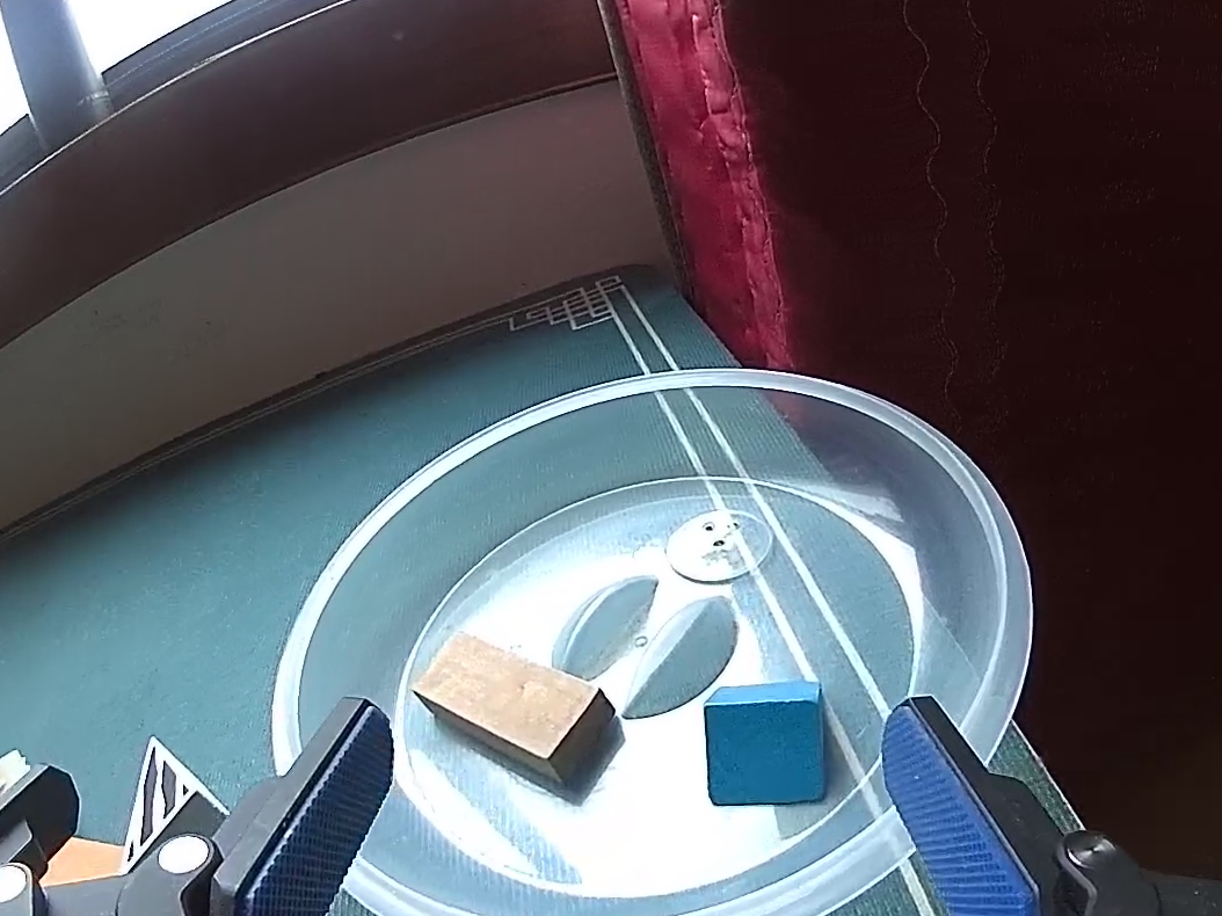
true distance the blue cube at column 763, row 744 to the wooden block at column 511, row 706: 3 inches
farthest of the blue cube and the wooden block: The wooden block
